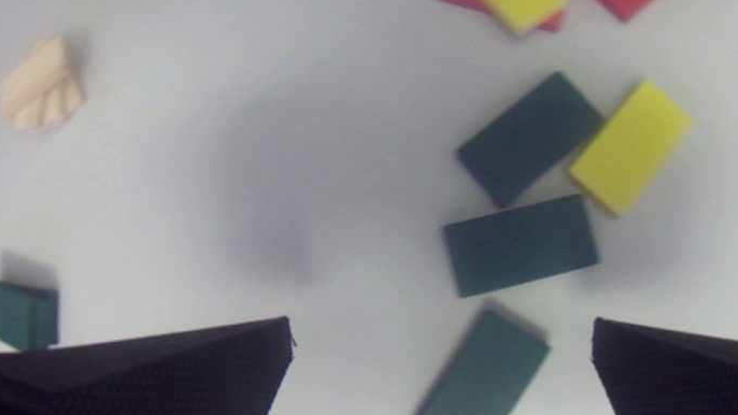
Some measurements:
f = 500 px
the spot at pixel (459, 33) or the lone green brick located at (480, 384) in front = the lone green brick located at (480, 384)
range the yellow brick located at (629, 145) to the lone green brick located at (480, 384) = 0.082 m
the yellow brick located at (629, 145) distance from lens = 0.130 m
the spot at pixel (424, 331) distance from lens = 0.139 m
